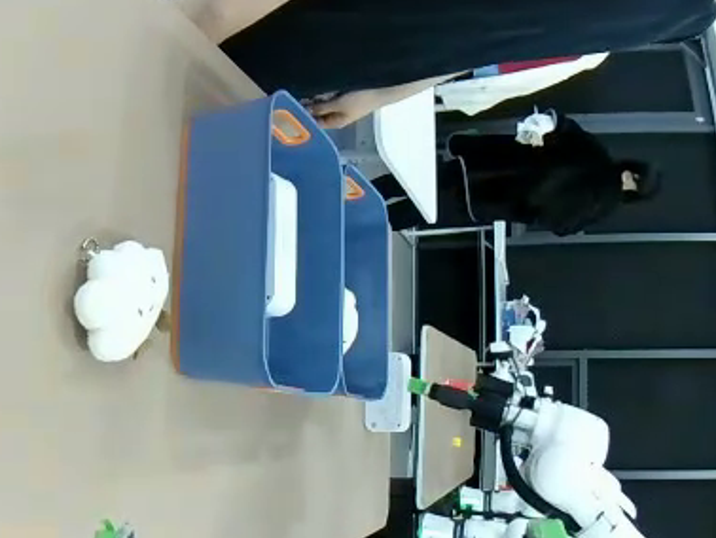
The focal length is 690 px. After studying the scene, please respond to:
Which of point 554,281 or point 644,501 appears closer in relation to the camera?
point 644,501

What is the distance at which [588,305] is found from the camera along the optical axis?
4.544 meters

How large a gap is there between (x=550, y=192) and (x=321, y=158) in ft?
10.589

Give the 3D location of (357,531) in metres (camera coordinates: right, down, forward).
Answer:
(0.003, 0.418, 1.044)

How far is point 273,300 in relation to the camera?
2.018ft

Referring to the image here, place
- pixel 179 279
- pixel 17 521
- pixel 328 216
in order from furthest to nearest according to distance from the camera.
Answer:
pixel 328 216
pixel 179 279
pixel 17 521

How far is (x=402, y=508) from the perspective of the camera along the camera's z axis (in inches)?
83.85

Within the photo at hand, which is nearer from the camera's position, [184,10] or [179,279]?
[179,279]

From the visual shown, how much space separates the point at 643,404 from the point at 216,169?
14.067ft

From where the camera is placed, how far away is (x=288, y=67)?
0.864 m

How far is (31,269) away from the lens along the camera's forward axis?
0.426 meters

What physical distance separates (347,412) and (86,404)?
0.605m

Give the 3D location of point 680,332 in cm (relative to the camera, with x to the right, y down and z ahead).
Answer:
(215.9, 37.1, 423.6)

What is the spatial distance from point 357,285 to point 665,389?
392.6 cm

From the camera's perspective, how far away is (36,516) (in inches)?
16.06

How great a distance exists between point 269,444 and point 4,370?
415 mm

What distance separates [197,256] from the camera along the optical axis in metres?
0.596

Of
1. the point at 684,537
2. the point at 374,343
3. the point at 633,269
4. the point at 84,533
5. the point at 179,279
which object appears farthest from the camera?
the point at 633,269

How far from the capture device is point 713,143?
4.415 metres

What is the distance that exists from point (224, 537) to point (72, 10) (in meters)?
0.513

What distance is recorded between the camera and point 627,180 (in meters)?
3.766

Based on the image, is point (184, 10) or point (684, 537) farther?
point (684, 537)

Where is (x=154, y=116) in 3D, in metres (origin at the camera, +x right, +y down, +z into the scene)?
(-0.178, -0.139, 0.584)
